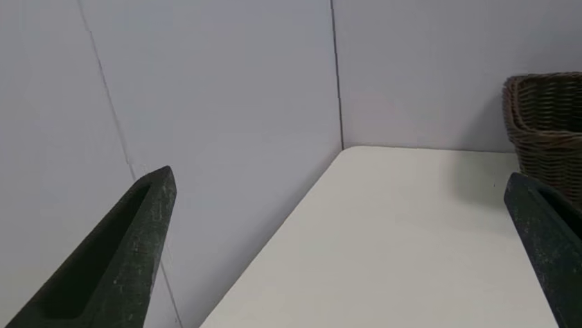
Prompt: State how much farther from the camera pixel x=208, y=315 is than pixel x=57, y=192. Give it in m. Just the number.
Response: 0.146

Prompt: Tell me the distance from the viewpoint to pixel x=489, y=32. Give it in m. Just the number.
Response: 0.556

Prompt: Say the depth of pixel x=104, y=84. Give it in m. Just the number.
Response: 0.290

